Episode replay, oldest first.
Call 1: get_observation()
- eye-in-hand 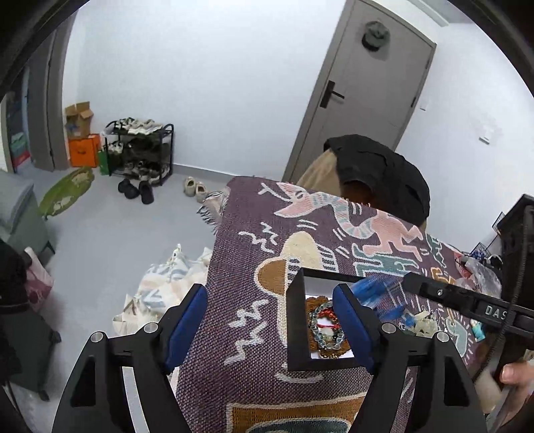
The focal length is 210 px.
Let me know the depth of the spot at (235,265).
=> around 282 mm
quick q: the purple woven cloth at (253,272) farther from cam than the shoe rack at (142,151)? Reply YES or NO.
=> NO
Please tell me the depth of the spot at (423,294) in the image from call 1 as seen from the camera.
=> around 134 mm
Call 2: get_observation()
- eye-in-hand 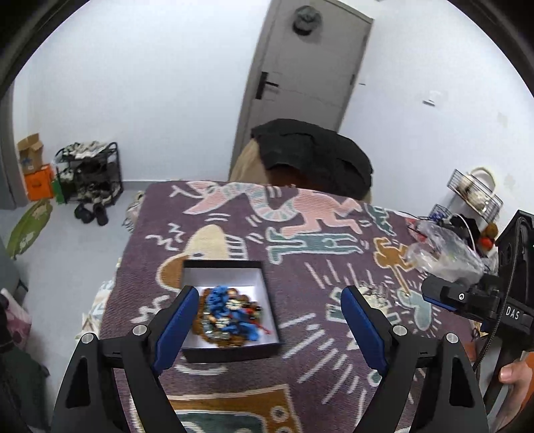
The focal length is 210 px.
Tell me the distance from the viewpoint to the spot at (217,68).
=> around 1109 mm
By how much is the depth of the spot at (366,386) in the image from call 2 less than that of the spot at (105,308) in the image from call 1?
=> 554 mm
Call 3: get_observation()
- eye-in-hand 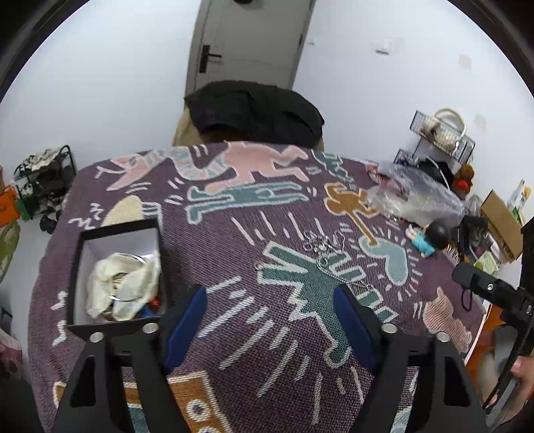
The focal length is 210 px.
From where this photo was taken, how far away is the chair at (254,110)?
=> around 579 mm
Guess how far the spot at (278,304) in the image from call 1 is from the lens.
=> around 263 mm
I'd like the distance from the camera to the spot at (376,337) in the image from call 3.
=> around 65 mm
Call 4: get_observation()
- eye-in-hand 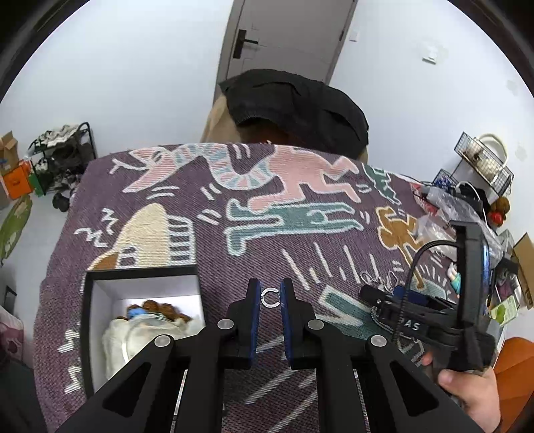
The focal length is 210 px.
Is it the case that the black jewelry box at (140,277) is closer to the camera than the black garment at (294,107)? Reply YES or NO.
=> YES
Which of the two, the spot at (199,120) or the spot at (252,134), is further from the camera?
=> the spot at (199,120)
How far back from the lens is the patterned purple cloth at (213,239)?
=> around 241 mm
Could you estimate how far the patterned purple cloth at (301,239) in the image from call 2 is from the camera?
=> around 409 mm
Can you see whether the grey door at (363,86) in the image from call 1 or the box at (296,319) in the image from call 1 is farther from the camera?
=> the grey door
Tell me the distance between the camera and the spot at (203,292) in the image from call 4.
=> around 196 mm
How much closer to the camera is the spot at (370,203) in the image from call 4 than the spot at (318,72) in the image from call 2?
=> 870 mm
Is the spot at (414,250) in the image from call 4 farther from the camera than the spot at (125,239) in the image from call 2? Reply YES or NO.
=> NO
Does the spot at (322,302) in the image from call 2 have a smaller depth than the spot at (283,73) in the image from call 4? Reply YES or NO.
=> YES
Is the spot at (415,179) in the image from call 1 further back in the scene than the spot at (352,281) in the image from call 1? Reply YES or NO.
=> YES
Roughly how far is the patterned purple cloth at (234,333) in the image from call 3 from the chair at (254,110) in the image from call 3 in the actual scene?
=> around 631 mm
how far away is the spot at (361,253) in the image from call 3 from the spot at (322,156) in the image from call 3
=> around 312 mm
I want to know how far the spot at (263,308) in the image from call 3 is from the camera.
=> around 214 mm
